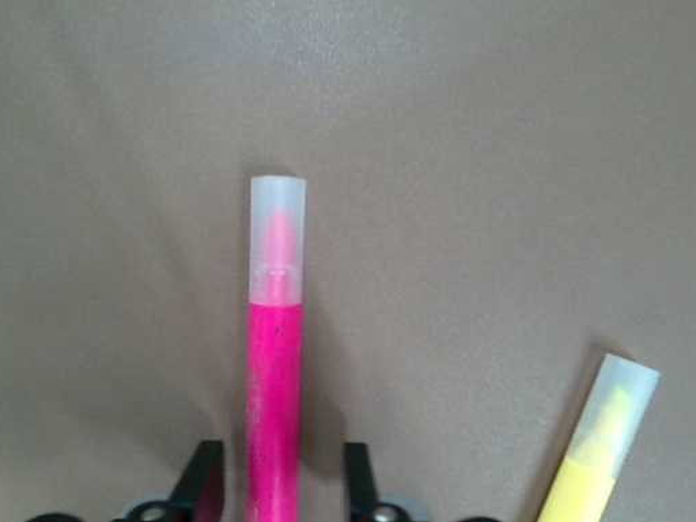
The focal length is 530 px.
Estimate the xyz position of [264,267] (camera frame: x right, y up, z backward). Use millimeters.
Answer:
(-22, -2, -140)

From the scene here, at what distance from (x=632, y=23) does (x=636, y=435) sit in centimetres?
12.5

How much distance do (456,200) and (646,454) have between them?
10.2cm

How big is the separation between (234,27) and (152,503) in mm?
125

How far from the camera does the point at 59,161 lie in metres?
0.144

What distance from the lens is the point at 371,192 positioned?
154 millimetres

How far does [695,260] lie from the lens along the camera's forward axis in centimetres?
16.6

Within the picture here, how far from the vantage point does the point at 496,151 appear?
15.7 centimetres

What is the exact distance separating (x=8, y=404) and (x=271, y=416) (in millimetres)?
79

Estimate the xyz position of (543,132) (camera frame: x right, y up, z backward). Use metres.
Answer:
(0.057, 0.037, -0.158)

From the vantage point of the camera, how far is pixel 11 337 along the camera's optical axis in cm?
14.6

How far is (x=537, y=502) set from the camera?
0.165 m

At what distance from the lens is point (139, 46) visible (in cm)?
14.5

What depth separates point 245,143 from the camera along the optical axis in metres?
0.149

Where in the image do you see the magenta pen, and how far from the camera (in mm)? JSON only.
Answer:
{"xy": [272, 418], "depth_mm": 141}
